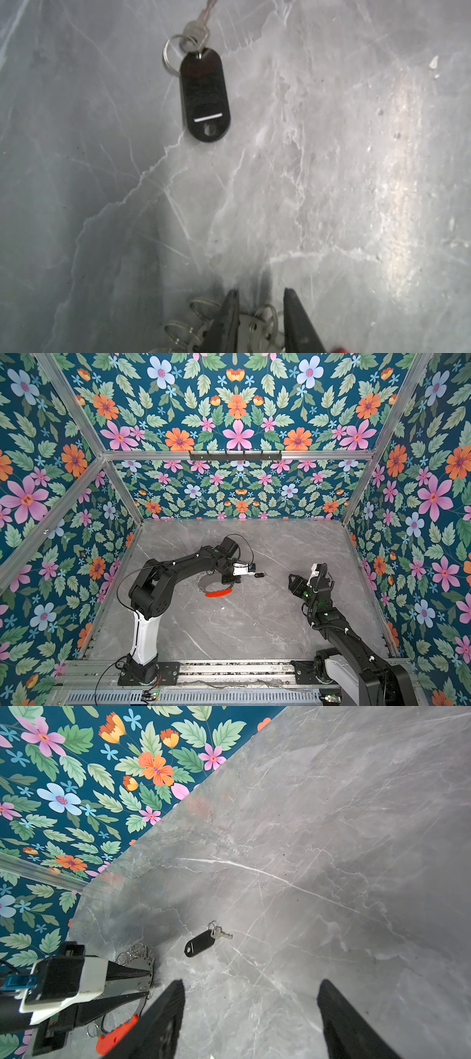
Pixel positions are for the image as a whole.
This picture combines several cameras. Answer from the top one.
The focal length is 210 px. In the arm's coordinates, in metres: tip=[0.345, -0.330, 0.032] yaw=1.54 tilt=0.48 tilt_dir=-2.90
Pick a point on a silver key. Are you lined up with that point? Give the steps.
Silver key: at (194, 31)
Where the gripper would land: (265, 284)
Error right in the image: about -0.037 m
Error up in the image: about 0.126 m
Image right, in the arm's axes = (cos(yaw), sin(yaw)) = (cos(1.54), sin(1.54)) = (0.031, 1.000)
Image up, in the arm's axes = (-sin(yaw), cos(yaw)) = (-1.000, 0.031)
Move = error right * image right + error up * image up = -0.037 * (0.031, 1.000) + 0.126 * (-1.000, 0.031) = (-0.127, -0.033) m
Target = tip + move = (0.345, -0.330) + (-0.127, -0.033) = (0.218, -0.363) m
Length of the move = sqrt((-0.127)^2 + (-0.033)^2) = 0.131 m
Lined up (within 0.02 m)? 0.131 >= 0.02, so no
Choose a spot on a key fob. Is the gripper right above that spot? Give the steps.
Key fob: at (204, 96)
Where the gripper would land: (265, 284)
Error right in the image: about -0.030 m
Error up in the image: about 0.092 m
Image right, in the arm's axes = (cos(yaw), sin(yaw)) = (cos(1.54), sin(1.54)) = (0.031, 1.000)
Image up, in the arm's axes = (-sin(yaw), cos(yaw)) = (-1.000, 0.031)
Move = error right * image right + error up * image up = -0.030 * (0.031, 1.000) + 0.092 * (-1.000, 0.031) = (-0.093, -0.027) m
Target = tip + move = (0.345, -0.330) + (-0.093, -0.027) = (0.252, -0.357) m
Length of the move = sqrt((-0.093)^2 + (-0.027)^2) = 0.097 m
Lined up (within 0.02 m)? 0.097 >= 0.02, so no
